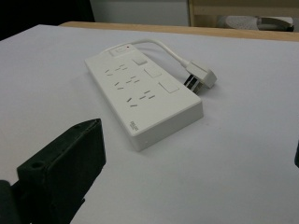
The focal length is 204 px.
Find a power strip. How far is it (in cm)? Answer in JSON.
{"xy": [138, 93], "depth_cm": 24.5}
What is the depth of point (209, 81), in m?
0.26
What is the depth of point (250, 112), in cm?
23.6
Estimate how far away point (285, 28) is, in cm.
182.9
